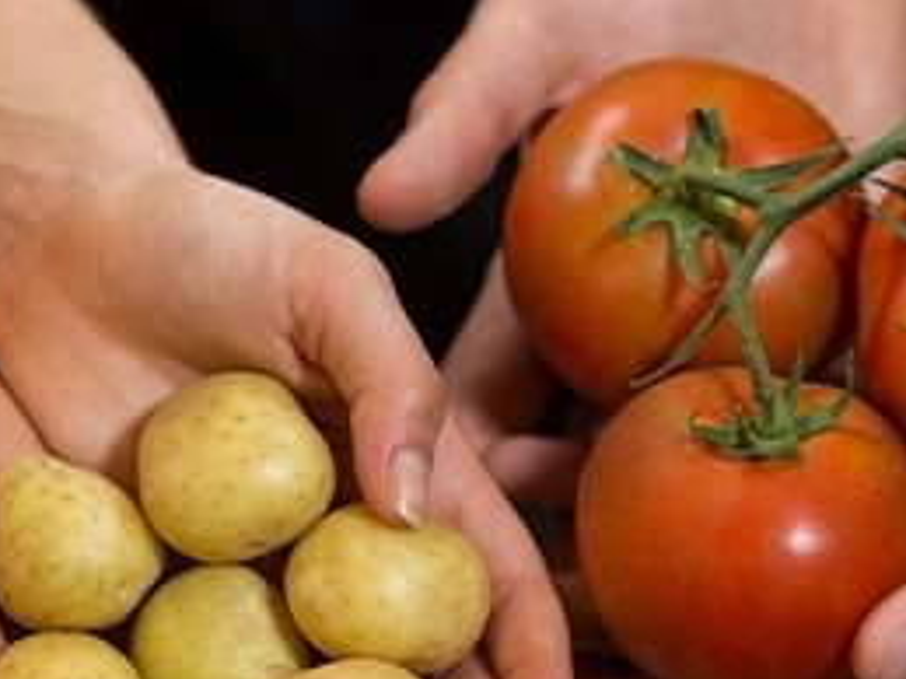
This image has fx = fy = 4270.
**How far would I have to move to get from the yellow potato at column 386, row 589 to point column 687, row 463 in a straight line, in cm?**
6.9

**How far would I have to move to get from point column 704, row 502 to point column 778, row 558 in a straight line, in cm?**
2.0

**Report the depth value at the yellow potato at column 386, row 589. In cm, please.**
90.6

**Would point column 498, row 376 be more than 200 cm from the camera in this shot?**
no

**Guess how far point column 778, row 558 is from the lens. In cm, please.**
90.2

